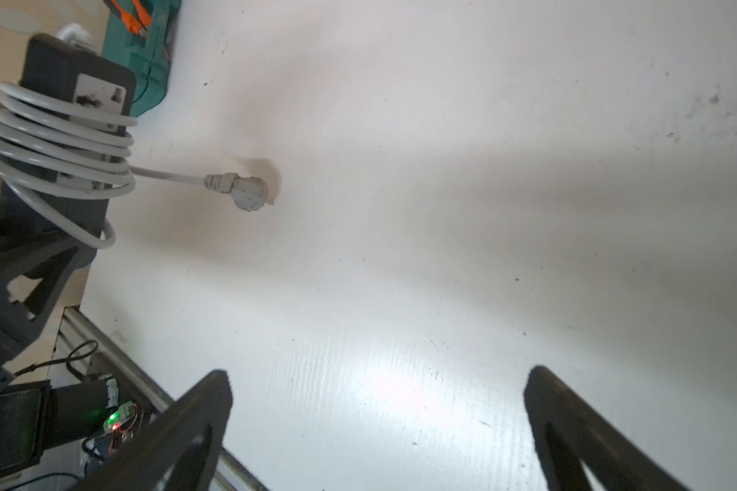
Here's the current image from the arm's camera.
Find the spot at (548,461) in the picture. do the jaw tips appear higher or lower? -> higher
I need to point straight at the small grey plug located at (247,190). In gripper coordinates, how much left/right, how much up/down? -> 0.134 metres to the left; 0.030 metres down
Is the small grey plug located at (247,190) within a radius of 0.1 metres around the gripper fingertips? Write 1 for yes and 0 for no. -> 0
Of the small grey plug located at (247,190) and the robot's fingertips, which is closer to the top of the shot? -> the small grey plug located at (247,190)
